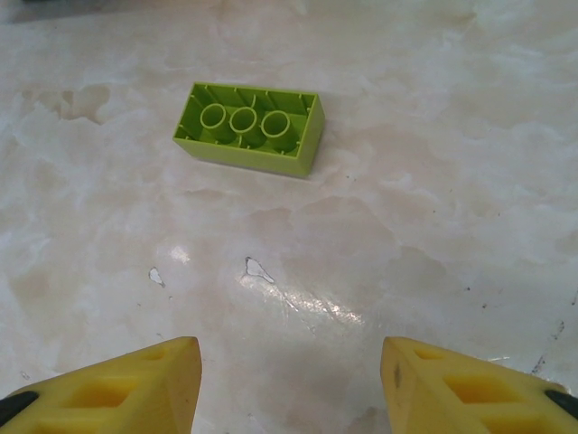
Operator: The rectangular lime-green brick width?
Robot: 36 mm
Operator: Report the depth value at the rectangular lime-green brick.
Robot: 162 mm
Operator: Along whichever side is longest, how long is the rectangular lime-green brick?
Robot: 66 mm
